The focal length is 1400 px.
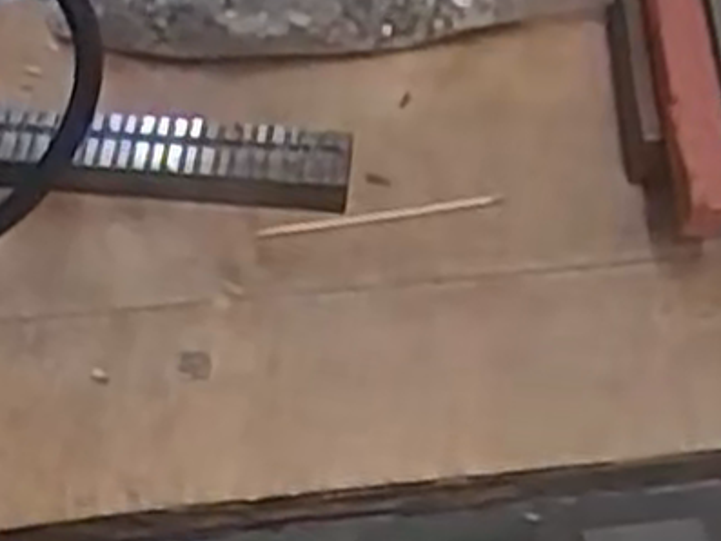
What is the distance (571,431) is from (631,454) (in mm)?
13

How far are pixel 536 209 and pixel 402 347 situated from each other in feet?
0.171

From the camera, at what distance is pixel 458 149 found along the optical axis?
1.146 ft

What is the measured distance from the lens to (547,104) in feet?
1.189

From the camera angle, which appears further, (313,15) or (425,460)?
(313,15)

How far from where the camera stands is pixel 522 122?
0.358m

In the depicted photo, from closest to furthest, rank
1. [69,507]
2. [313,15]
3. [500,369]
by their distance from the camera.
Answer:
[69,507]
[500,369]
[313,15]

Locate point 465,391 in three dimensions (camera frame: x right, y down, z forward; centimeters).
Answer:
(2.2, 2.6, 29.8)

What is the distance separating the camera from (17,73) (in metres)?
0.354

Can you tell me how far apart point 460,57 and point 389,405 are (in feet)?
0.369

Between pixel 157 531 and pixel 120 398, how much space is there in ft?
0.099

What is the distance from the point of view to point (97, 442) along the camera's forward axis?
28.7cm

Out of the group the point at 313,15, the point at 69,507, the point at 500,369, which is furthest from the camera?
the point at 313,15

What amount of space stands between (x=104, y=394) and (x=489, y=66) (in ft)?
0.455

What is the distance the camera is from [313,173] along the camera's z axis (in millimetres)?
327

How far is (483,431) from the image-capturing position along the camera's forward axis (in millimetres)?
291

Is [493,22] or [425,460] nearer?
[425,460]

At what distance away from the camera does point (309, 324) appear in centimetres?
30.8

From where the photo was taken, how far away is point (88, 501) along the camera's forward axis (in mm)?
276

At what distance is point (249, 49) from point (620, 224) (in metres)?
0.101

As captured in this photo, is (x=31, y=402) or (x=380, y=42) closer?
(x=31, y=402)

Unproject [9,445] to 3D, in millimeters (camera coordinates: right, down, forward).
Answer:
(-72, 36, 283)

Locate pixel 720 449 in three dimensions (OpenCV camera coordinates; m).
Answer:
(0.074, 0.037, 0.295)
